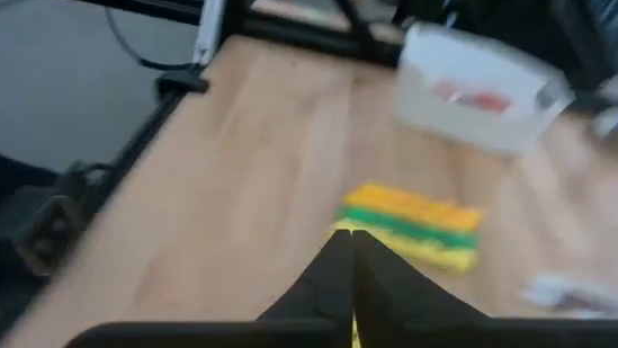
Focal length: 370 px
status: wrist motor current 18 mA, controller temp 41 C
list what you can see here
A wooden tabletop, a white box with something red on or in it, a yellow, green and orange striped item, a blurry whitish item, black frame bars and a dark gripper.
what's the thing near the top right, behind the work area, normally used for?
It's a box, normally used for holding or storing small items.
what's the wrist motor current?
18 mA
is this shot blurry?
Yes, it's blurry
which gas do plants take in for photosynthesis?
Carbon dioxide
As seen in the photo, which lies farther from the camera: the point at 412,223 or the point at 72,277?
The point at 412,223
